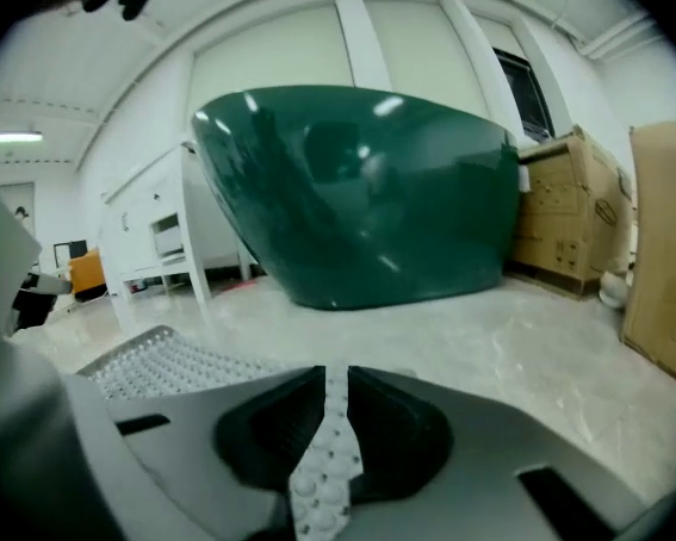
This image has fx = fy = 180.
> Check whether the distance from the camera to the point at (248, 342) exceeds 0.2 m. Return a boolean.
true
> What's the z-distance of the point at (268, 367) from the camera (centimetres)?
29.2 cm
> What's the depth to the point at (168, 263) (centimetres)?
72.3 cm
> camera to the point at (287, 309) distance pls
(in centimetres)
57.7 cm
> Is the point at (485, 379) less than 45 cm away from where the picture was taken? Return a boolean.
true
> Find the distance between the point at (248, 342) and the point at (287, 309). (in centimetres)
20.3 cm
